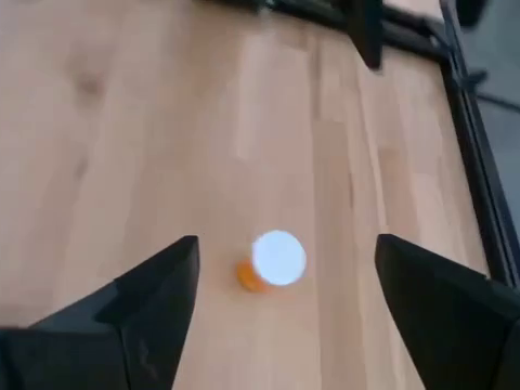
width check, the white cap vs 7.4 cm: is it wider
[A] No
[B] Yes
A
